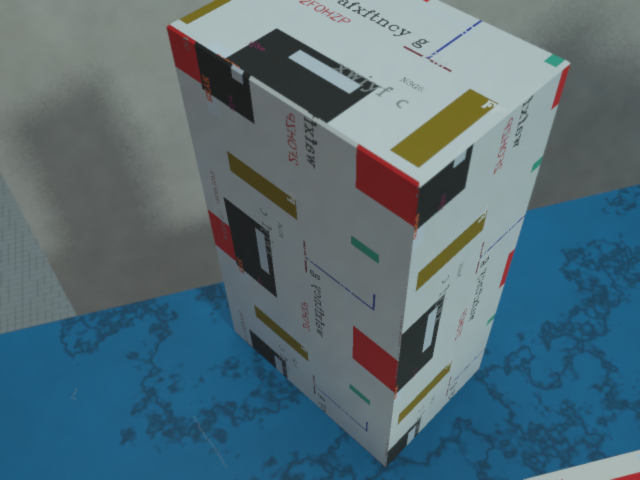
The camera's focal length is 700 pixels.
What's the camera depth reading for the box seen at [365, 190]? Roughly 17.3 cm.
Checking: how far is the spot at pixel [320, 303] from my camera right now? Roughly 23.4 cm.
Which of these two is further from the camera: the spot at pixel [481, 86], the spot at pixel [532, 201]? The spot at pixel [532, 201].
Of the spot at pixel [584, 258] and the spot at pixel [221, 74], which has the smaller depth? The spot at pixel [221, 74].
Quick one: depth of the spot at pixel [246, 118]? Roughly 19.6 cm.
